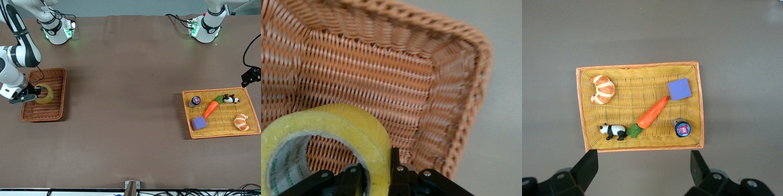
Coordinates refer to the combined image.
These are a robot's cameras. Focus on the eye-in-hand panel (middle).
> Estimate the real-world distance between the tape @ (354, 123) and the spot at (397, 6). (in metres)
~0.113 metres
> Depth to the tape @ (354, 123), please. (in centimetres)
~10.9 centimetres
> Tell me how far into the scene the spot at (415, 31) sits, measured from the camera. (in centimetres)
~16.7 centimetres
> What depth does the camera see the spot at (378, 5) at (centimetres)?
~14.9 centimetres
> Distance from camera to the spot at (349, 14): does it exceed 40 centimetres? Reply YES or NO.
NO
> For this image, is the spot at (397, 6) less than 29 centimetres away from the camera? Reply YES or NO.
YES
